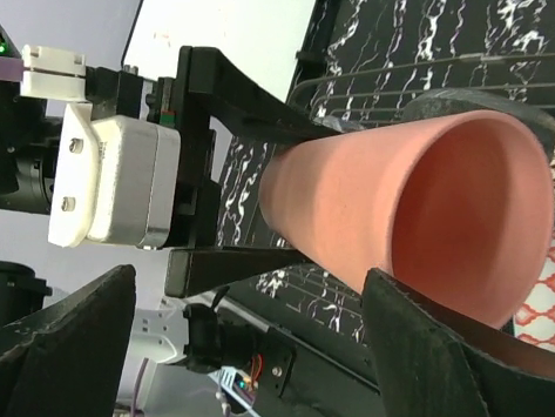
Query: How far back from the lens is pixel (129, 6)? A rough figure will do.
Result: In this image, the depth of pixel (129, 6) is roughly 0.81 m.
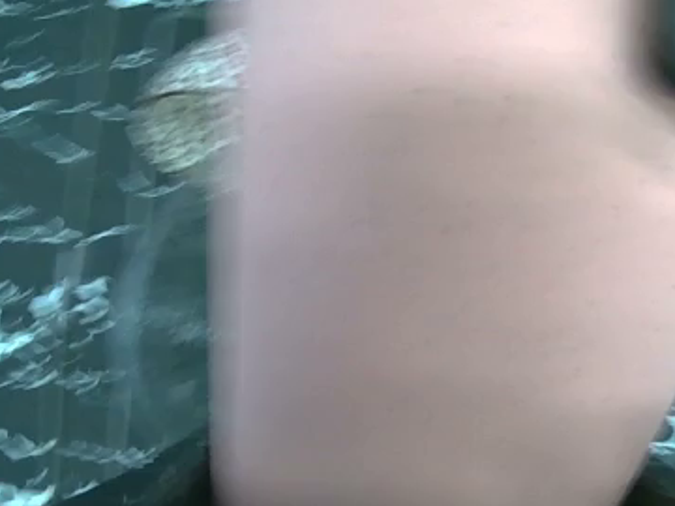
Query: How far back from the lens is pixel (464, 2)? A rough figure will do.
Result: In this image, the depth of pixel (464, 2) is roughly 0.06 m.
